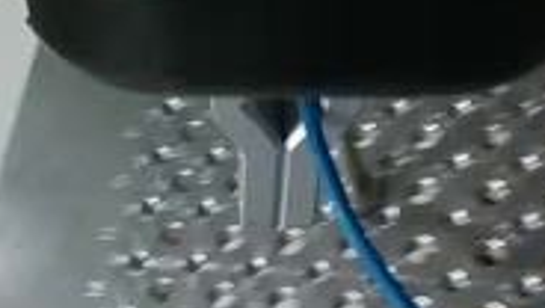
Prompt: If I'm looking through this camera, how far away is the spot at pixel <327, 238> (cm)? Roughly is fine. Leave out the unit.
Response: 29

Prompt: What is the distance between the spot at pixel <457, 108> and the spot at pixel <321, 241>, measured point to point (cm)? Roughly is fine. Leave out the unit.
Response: 6

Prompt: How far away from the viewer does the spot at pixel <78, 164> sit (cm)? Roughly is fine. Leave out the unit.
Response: 32

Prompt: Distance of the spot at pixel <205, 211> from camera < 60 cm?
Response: yes

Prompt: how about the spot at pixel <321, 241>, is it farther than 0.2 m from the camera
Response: yes

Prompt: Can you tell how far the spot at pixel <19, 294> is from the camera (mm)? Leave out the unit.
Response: 298

